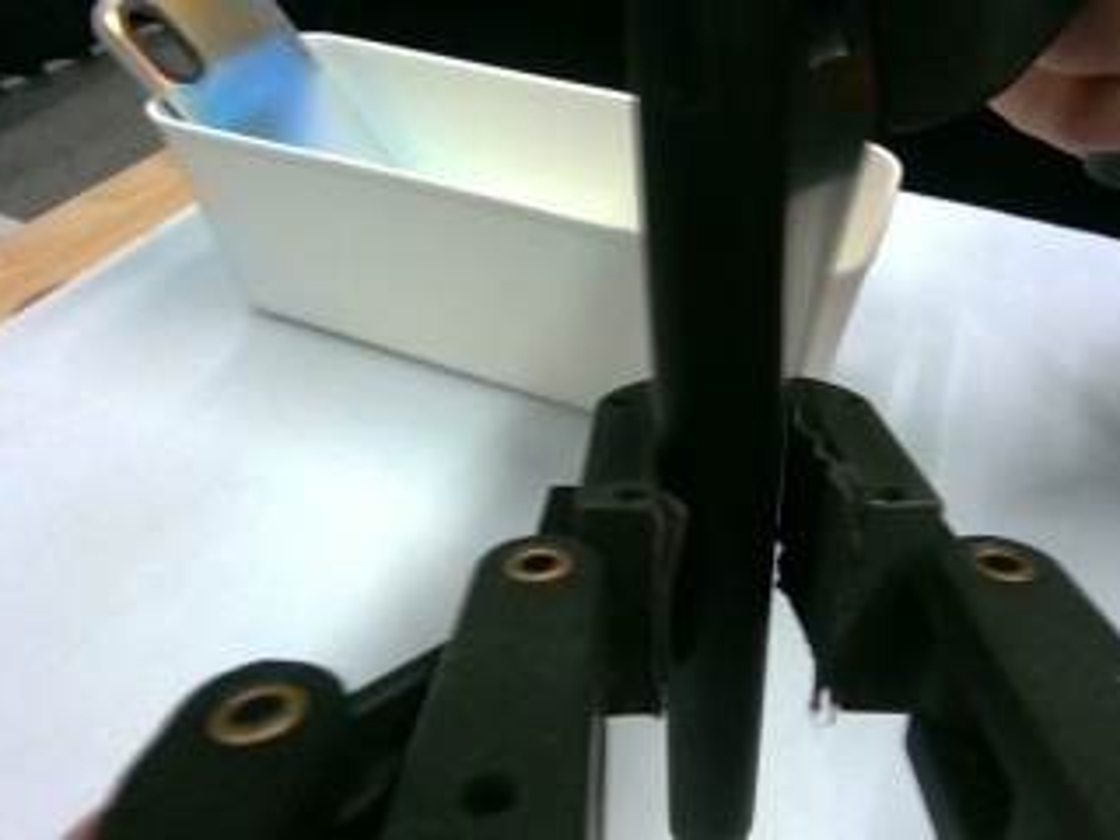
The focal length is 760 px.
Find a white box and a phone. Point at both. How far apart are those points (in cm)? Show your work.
White box: at (456, 253), depth ≈ 26.8 cm
Phone: at (215, 54), depth ≈ 29.6 cm
Gap in the image plane ≈ 13.4 cm
Depth gap = 29.6 - 26.8 = 2.8 cm
Total distance = √(gap in the image plane² + depth gap²) = √(13.4² + 2.8²) = 13.7 cm
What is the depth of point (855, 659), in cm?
7.9
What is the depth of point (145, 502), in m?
0.27
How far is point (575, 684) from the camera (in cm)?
5.7
